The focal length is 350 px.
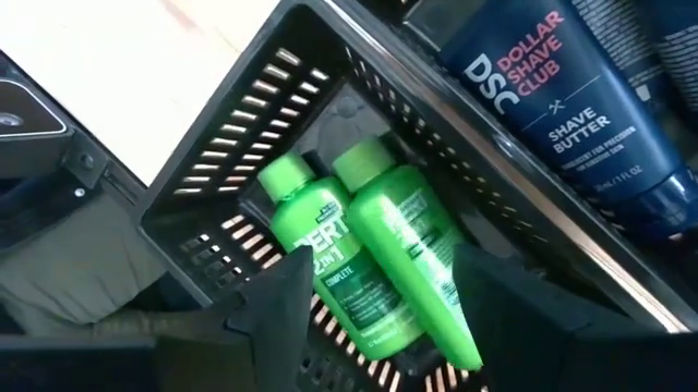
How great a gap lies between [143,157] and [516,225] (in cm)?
19.7

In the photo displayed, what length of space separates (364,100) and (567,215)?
0.094 metres

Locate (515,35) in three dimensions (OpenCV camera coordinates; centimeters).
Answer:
(5.5, -5.6, 12.2)

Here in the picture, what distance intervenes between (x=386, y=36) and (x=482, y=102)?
0.174 ft

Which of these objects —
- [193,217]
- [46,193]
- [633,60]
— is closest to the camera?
[633,60]

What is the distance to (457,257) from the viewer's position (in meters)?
0.103

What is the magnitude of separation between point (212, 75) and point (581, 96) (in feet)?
0.539

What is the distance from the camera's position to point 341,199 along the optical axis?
0.139m

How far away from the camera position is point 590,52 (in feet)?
0.374

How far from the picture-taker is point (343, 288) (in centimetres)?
14.1

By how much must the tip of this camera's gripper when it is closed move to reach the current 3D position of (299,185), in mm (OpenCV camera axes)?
(-33, -23, 32)

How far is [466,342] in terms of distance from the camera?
0.128 meters

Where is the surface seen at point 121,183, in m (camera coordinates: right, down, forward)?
(-0.136, -0.007, 0.203)

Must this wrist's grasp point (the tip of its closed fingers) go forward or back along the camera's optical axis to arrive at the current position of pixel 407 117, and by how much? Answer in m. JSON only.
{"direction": "forward", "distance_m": 0.019}

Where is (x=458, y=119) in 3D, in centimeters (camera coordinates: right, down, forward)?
(3.0, -2.2, 10.3)

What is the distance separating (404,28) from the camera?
0.145m

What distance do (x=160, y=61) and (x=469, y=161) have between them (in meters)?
0.170

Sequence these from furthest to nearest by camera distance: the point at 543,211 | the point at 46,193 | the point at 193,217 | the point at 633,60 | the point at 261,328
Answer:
the point at 46,193 → the point at 193,217 → the point at 633,60 → the point at 543,211 → the point at 261,328

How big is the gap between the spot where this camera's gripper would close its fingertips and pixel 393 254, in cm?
2.0

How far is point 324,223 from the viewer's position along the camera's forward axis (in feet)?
0.450

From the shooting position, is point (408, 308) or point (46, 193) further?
point (46, 193)

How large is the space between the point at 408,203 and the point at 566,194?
50 millimetres

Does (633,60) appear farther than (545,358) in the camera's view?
Yes

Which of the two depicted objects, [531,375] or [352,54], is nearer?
[531,375]

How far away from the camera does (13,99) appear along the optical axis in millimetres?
181

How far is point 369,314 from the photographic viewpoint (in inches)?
5.60

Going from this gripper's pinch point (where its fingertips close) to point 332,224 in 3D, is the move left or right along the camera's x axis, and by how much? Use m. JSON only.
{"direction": "left", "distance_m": 0.020}
